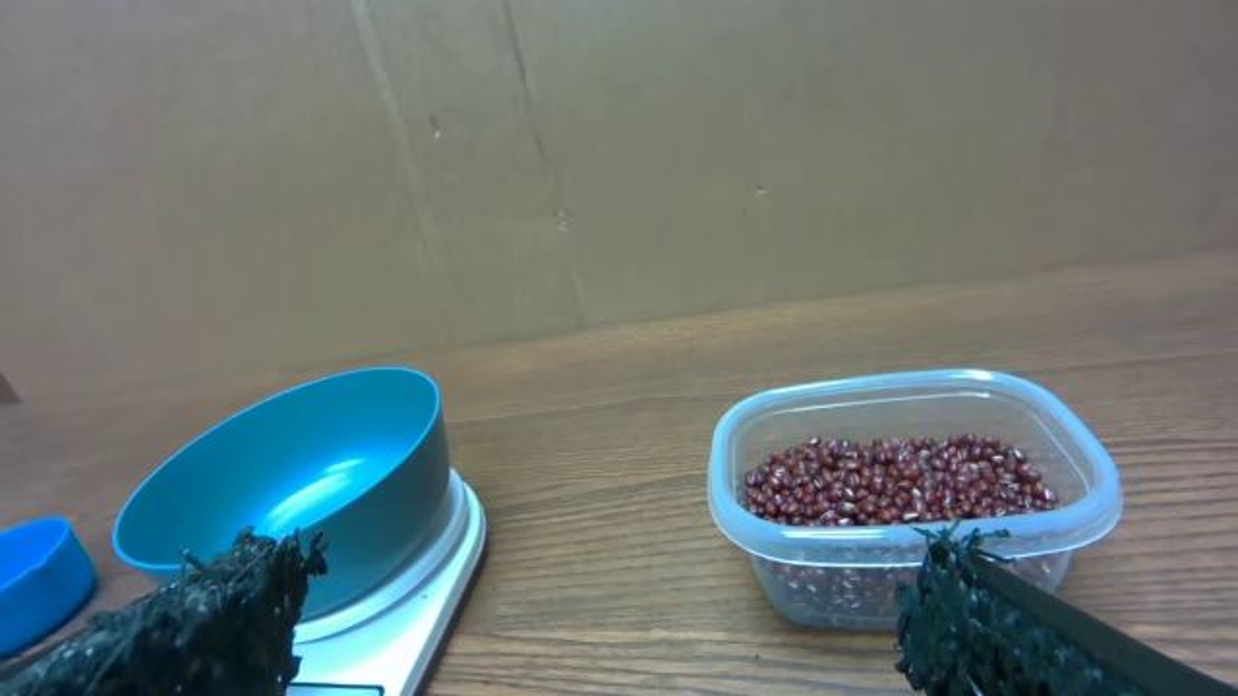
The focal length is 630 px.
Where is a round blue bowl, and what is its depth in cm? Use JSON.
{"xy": [45, 561], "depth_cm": 39.2}
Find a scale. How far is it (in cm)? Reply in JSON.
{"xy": [368, 646], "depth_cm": 30.5}
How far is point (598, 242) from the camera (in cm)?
61.7
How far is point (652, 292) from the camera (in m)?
0.629
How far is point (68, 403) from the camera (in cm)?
80.4
